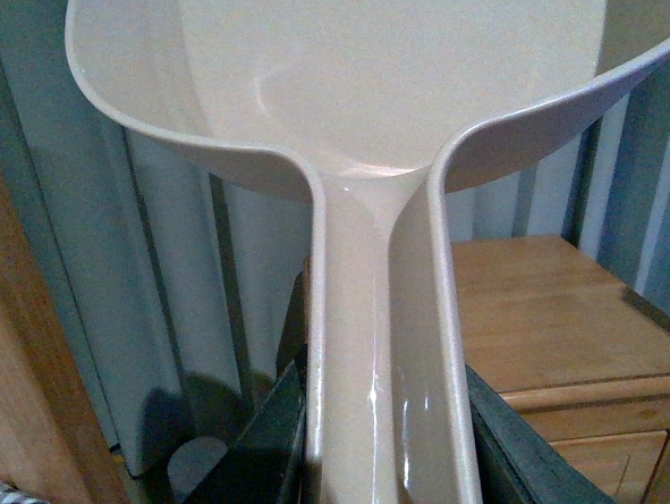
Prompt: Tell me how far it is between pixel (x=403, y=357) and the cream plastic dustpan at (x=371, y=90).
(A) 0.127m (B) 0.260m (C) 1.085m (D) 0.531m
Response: A

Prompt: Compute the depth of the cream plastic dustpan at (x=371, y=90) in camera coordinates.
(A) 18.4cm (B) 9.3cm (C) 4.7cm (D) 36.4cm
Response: A

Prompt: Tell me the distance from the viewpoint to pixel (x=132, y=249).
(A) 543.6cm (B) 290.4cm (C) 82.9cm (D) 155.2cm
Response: C

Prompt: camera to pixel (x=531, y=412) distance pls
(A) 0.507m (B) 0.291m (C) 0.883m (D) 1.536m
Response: A

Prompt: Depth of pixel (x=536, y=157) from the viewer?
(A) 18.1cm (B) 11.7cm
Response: B

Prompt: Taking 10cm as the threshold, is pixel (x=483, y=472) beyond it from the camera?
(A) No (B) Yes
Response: A

